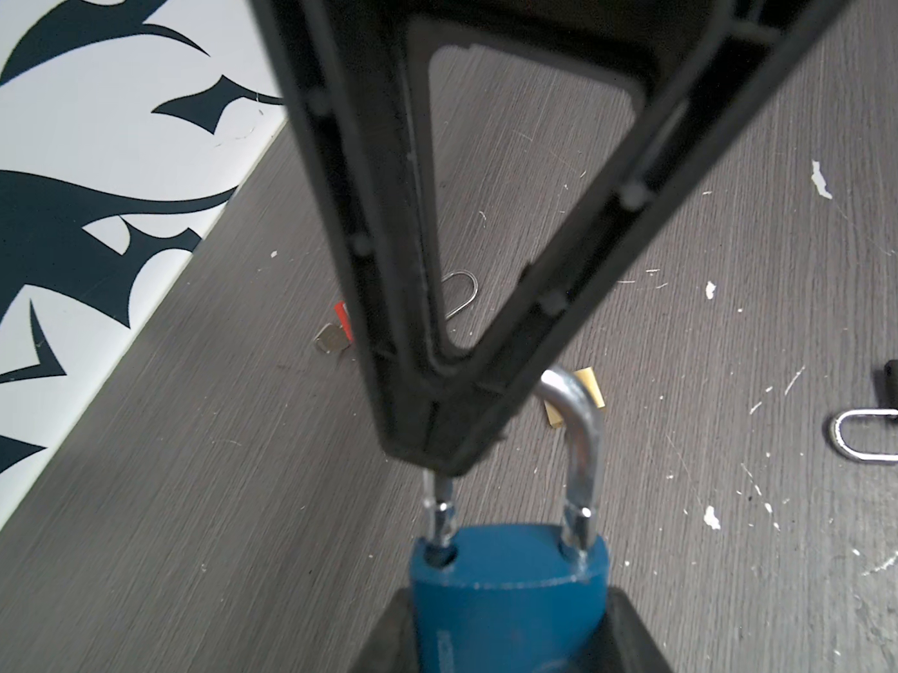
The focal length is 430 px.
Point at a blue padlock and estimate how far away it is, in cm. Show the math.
Position in the image: (509, 586)
Edge pixels: (415, 549), (600, 538)
Apparent span = √((600 − 415)² + (549 − 538)²) = 185 px
Actual span ≈ 3.6 cm
Depth = focal length × actual span / apparent span = 430 × 3.6 / 185 = 8.4 cm
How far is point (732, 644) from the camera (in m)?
0.205
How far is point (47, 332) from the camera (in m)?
0.395
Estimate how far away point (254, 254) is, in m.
0.431
